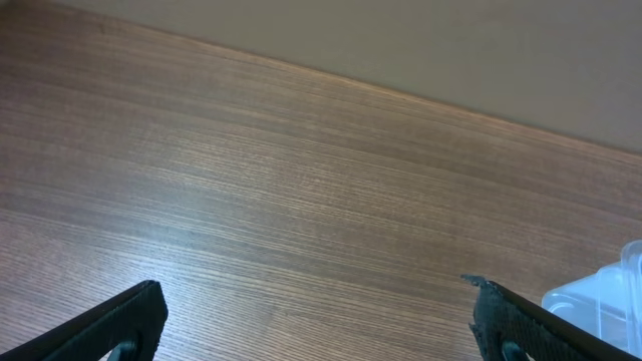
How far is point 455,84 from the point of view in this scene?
0.373 meters

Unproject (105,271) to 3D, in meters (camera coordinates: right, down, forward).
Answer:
(-0.180, 0.075, 0.268)

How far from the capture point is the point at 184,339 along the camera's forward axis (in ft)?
0.811

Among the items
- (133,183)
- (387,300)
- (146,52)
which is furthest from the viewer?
(146,52)

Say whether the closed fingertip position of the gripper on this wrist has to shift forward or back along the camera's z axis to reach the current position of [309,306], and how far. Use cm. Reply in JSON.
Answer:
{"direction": "forward", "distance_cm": 17.3}

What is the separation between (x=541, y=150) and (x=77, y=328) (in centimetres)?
43.9

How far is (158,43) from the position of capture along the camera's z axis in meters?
0.414

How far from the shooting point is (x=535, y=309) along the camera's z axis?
0.073 metres

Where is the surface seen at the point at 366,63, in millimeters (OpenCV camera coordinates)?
(53, -138, 382)

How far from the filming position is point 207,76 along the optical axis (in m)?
0.391

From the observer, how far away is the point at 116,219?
0.292 m

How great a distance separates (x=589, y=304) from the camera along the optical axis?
283mm

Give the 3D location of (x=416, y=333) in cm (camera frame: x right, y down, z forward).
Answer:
(7.7, 12.4, 26.4)

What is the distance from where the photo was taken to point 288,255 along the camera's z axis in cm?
28.8

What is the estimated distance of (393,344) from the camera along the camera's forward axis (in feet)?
0.848

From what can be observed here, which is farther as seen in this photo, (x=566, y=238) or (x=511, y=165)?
(x=511, y=165)

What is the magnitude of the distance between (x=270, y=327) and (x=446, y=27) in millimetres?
320

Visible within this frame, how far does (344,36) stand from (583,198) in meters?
0.312

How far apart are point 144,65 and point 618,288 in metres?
0.519

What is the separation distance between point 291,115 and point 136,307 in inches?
12.12

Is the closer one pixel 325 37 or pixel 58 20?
pixel 325 37

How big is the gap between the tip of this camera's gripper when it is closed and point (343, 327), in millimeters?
188

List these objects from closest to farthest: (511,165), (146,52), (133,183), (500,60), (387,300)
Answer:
1. (387,300)
2. (133,183)
3. (500,60)
4. (511,165)
5. (146,52)

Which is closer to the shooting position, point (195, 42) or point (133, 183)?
point (133, 183)

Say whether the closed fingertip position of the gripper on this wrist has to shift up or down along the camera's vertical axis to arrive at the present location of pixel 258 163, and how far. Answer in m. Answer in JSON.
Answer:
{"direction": "up", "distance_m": 0.052}

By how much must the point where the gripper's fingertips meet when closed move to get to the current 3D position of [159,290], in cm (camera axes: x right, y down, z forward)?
(-4.6, -0.2, -0.1)

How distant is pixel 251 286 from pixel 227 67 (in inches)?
10.61
